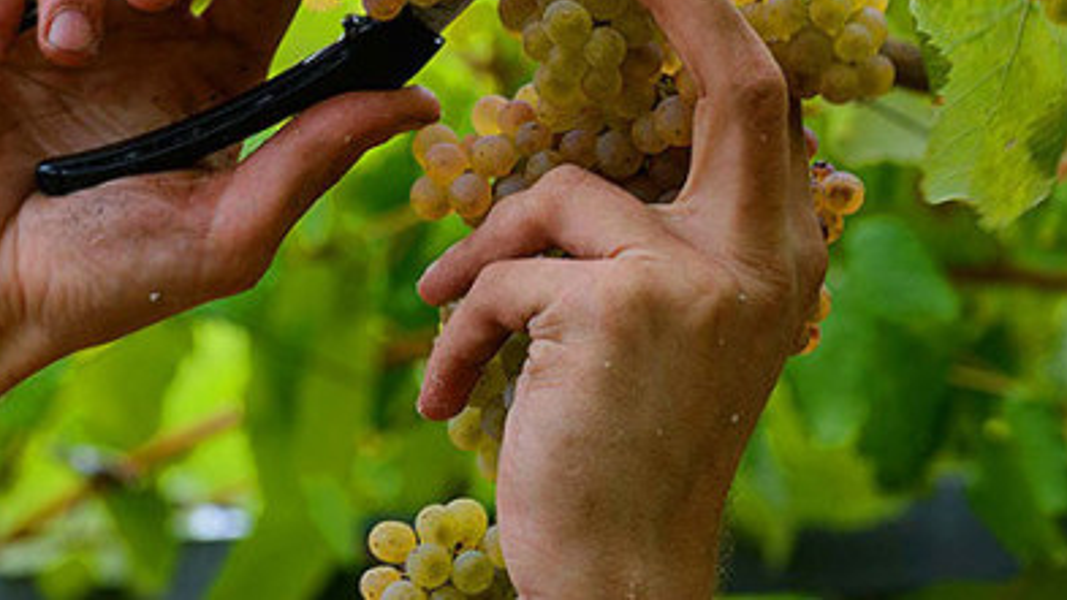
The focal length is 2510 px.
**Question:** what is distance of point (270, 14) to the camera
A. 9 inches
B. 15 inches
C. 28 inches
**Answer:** C.

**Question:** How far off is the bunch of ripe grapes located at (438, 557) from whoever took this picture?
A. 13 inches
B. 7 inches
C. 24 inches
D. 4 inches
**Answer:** C.

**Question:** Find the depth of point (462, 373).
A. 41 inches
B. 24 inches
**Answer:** B.

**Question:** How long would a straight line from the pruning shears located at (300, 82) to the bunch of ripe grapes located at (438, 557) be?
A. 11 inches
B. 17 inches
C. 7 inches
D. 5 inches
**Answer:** D.

